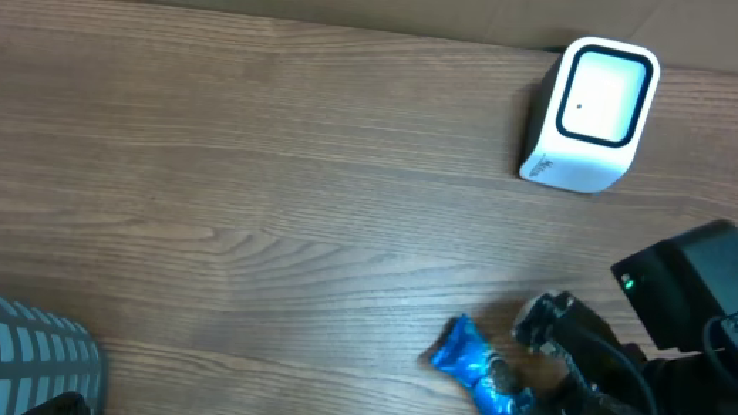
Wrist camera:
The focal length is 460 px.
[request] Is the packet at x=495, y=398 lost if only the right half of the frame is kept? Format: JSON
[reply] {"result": "no"}
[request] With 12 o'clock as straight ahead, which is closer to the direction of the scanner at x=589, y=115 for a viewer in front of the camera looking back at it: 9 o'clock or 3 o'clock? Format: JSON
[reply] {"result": "9 o'clock"}
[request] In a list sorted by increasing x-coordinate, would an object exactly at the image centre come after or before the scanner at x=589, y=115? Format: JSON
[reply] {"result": "before"}
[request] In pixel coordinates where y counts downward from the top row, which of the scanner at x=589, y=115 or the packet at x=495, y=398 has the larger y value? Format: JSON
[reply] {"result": "the packet"}
